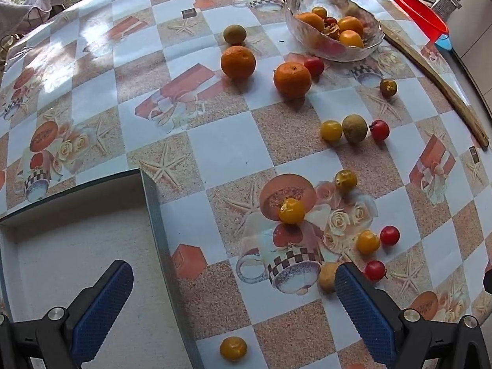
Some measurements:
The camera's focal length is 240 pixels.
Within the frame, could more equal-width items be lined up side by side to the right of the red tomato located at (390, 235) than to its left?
No
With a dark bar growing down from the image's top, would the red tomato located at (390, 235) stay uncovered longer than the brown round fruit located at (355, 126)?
Yes
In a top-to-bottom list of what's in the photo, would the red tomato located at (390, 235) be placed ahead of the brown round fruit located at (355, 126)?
No
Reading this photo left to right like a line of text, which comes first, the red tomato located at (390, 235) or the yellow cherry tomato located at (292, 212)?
The yellow cherry tomato
